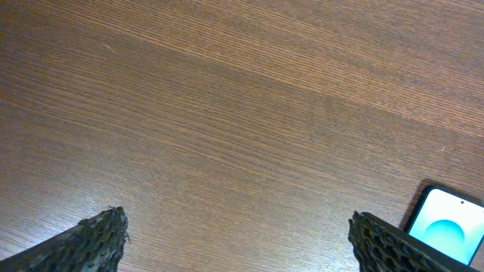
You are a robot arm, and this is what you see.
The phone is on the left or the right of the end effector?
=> right
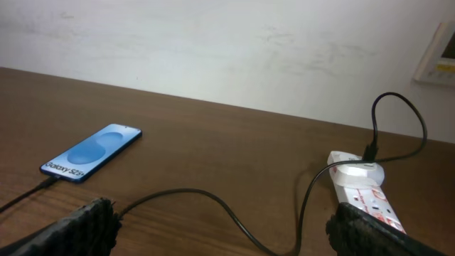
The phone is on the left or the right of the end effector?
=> left
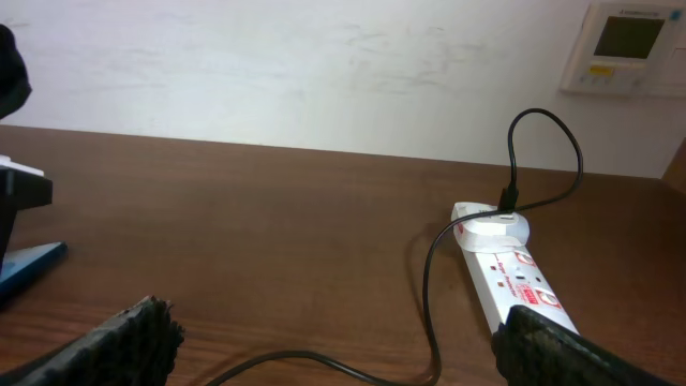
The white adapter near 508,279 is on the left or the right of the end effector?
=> right
